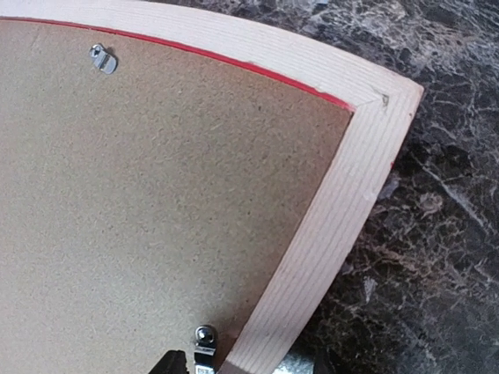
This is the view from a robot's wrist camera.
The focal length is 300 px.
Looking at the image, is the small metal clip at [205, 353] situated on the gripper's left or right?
Left
